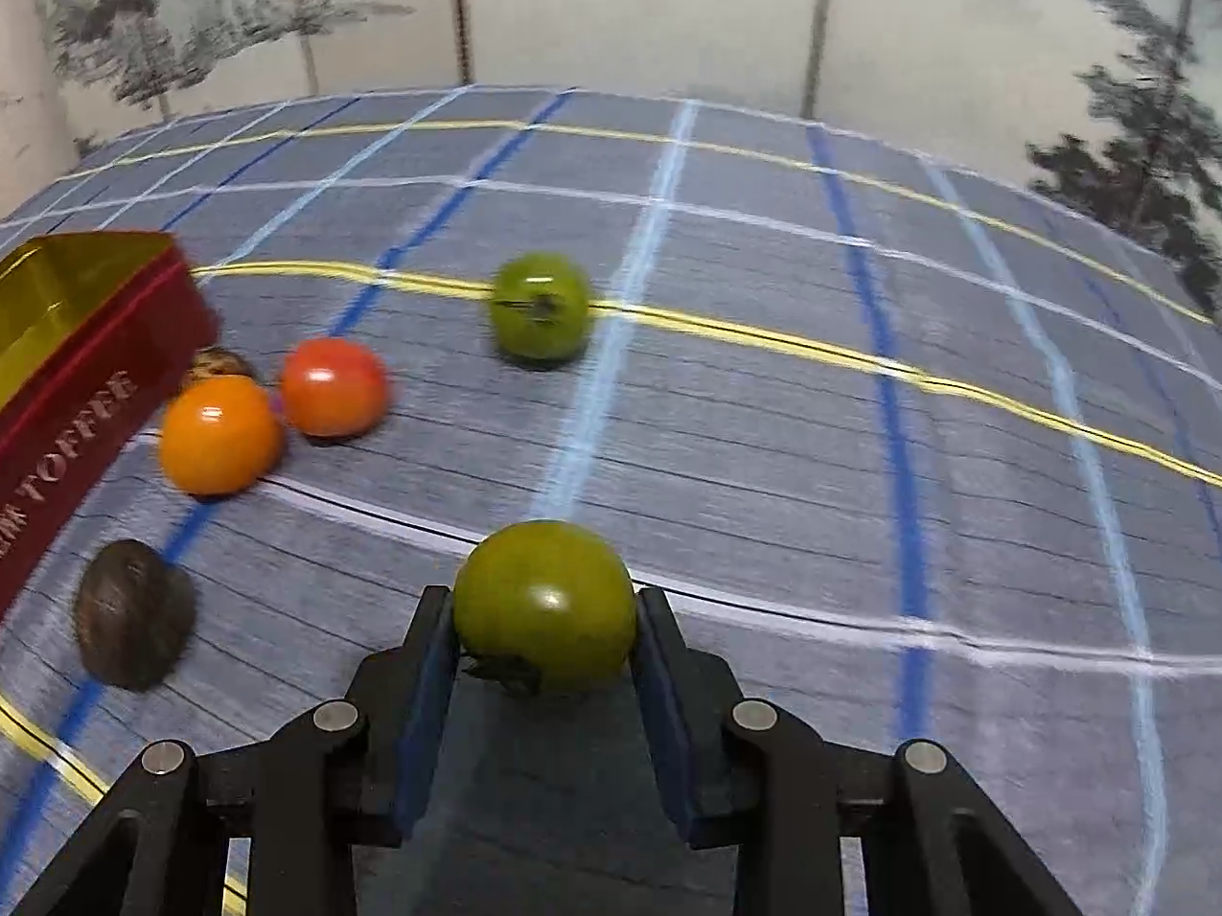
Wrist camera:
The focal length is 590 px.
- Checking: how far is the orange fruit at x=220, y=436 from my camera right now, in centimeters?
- The orange fruit at x=220, y=436 sits about 15.1 centimeters away.
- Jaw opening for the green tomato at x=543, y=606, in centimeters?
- About 3.4 centimeters, judging by the image.
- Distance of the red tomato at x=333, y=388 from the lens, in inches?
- About 6.5 inches from the camera.
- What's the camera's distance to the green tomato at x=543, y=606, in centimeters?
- The depth is 10.0 centimeters.
